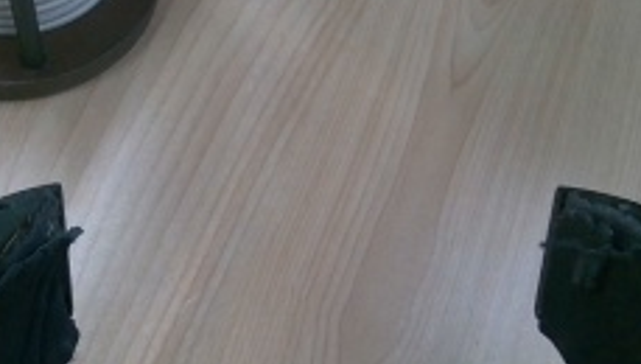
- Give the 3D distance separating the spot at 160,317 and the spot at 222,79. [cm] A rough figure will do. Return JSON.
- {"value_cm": 9}
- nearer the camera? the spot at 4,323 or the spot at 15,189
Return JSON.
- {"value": "spot at 4,323"}
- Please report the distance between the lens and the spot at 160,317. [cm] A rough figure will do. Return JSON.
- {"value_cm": 18}
